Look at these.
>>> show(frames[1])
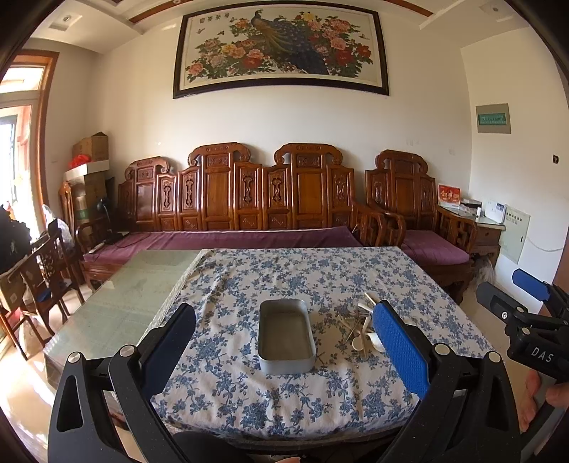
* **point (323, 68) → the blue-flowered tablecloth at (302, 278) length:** 1.64 m
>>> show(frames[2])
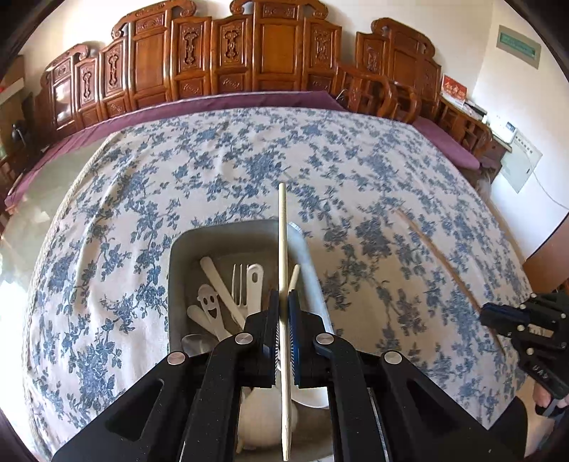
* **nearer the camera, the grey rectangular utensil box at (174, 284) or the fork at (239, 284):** the grey rectangular utensil box
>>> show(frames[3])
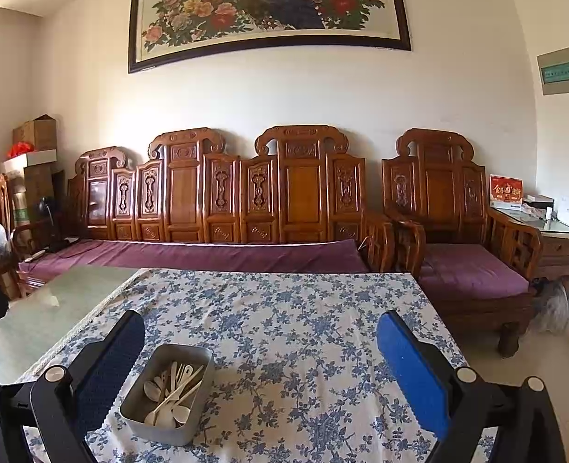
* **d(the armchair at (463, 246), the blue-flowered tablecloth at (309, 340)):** 1.23 m
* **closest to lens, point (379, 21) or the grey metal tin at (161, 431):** the grey metal tin at (161, 431)
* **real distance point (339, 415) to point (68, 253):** 1.82 m
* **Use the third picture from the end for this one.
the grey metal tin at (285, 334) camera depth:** 0.53 m
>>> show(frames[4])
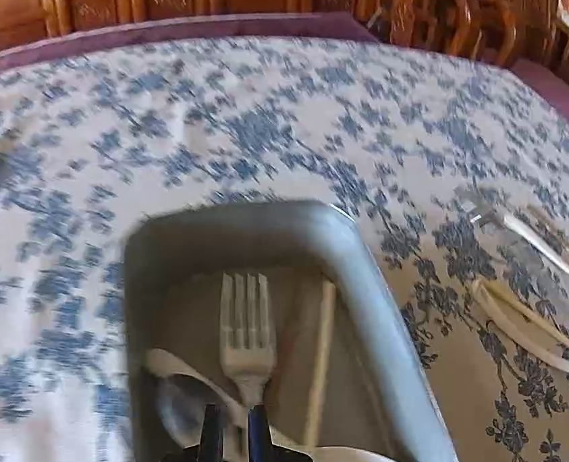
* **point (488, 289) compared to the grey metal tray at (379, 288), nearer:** the grey metal tray at (379, 288)
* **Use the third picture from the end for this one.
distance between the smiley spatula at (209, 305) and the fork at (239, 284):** 0.04 m
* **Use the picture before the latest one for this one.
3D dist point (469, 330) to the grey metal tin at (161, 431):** 1.20 m
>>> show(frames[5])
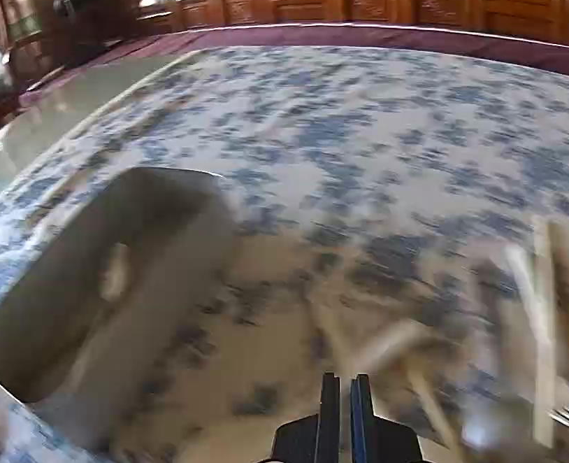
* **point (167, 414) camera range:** 0.24 m
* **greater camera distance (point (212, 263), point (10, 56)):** point (10, 56)
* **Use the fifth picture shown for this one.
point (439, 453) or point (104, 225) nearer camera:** point (439, 453)
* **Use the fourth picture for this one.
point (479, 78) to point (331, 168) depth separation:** 0.28 m
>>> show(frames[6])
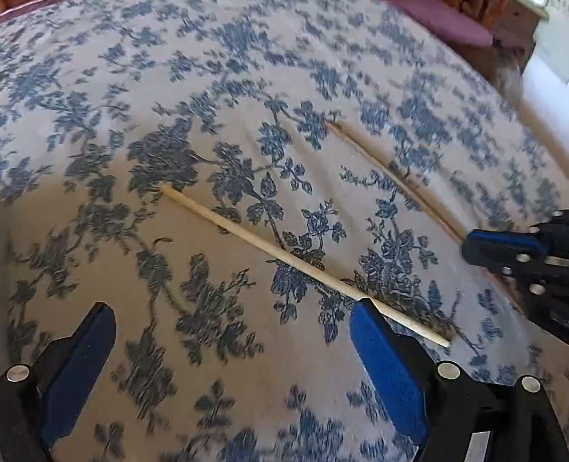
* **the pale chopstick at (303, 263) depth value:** 0.18 m
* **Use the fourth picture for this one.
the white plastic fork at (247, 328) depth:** 0.21 m
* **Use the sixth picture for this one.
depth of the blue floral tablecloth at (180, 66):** 0.27 m
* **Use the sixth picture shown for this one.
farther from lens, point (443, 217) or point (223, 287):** point (443, 217)
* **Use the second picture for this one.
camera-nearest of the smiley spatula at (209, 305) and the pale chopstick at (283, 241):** the pale chopstick
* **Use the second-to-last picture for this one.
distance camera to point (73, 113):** 0.72 m
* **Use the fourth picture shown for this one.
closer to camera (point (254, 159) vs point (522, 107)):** point (254, 159)
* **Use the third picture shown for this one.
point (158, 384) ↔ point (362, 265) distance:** 1.00 m
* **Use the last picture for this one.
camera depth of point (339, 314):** 0.17 m
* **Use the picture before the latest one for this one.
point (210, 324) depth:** 0.28 m
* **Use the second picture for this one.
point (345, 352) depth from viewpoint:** 0.07 m
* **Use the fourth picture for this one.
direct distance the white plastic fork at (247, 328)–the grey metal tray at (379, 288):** 0.07 m
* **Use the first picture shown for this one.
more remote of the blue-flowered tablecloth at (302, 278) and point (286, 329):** the blue-flowered tablecloth at (302, 278)
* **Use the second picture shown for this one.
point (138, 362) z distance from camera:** 0.16 m
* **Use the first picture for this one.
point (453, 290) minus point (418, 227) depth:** -0.37 m
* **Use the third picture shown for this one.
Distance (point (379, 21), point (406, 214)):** 1.18 m
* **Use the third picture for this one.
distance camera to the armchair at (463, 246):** 1.39 m
